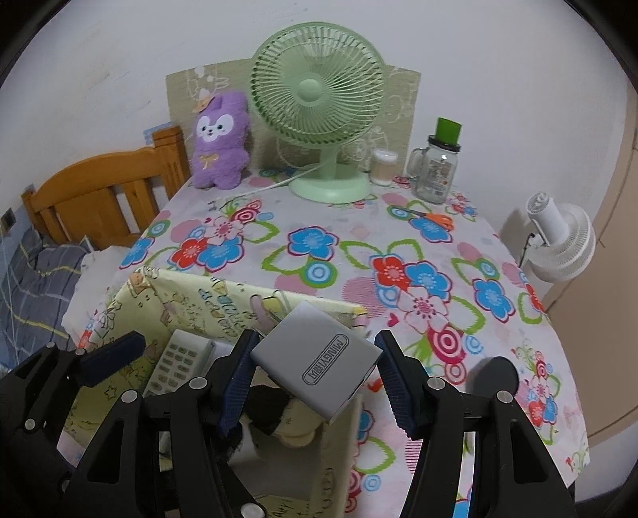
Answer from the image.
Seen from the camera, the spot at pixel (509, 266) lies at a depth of 0.344 meters.
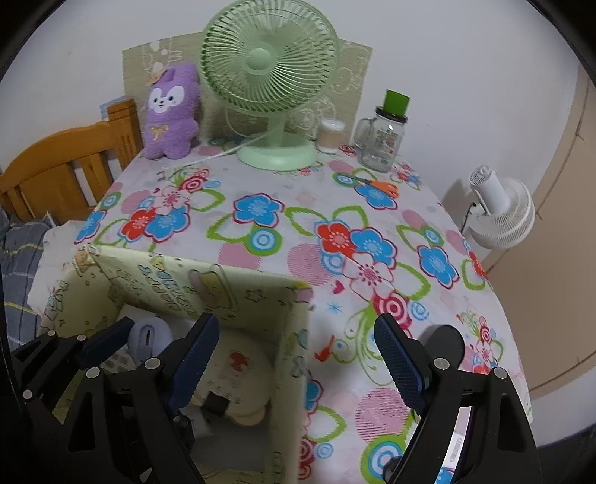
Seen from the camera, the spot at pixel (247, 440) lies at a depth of 0.139 meters.
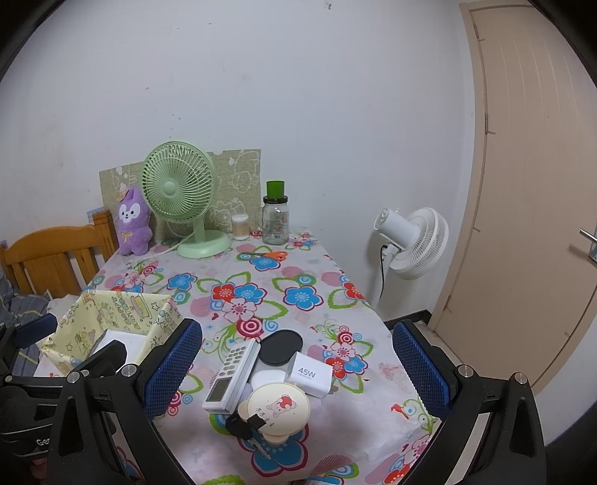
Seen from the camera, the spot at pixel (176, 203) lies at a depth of 0.493 meters.
